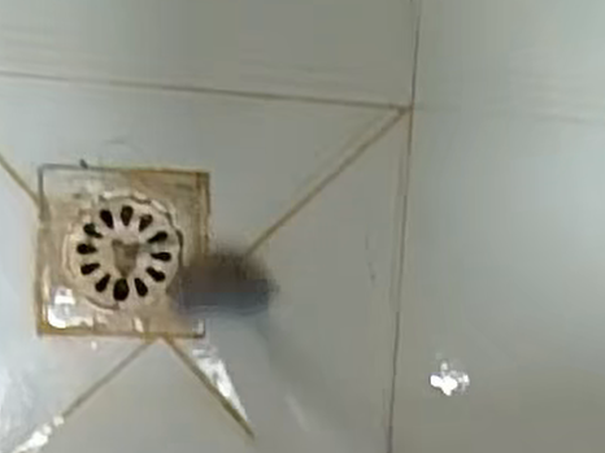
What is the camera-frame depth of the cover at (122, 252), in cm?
59.1
